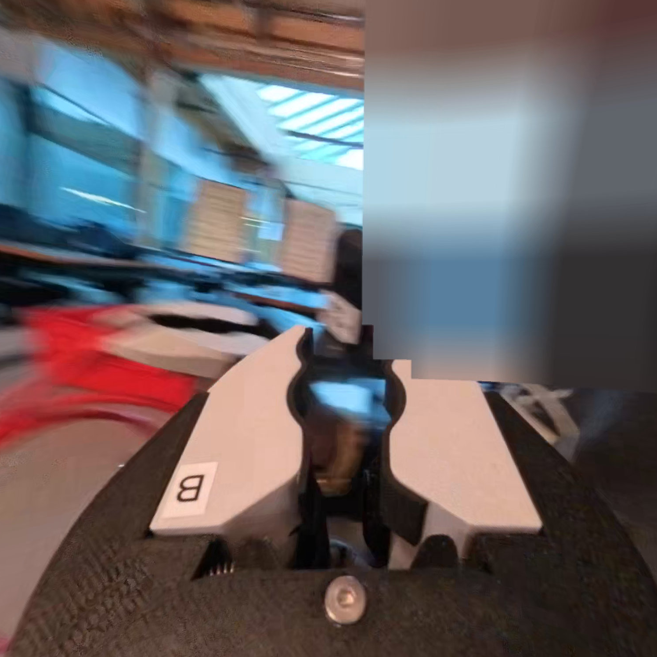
How far is it from point x=170, y=430 over to point x=315, y=247?
a) 1.58 metres b) 0.86 metres c) 5.35 metres d) 2.91 metres
a) 1.58 metres
From the camera's point of view, which is nearer: point x=108, y=42 or point x=170, y=430?
a) point x=170, y=430 b) point x=108, y=42
a) point x=170, y=430
Figure out whether point x=191, y=85 or point x=126, y=340 is nearer the camera.
a) point x=126, y=340 b) point x=191, y=85
a) point x=126, y=340
Check which of point x=169, y=270 and point x=315, y=247 is farther from the camera.
a) point x=169, y=270 b) point x=315, y=247
a) point x=169, y=270
how far is it point x=169, y=270 to point x=108, y=42
a) 4.94 metres b) 2.99 metres
b) 2.99 metres
What's the distance between point x=191, y=85 and point x=126, y=340?
a) 10.45 metres b) 6.19 metres c) 3.67 metres d) 17.63 metres
b) 6.19 metres
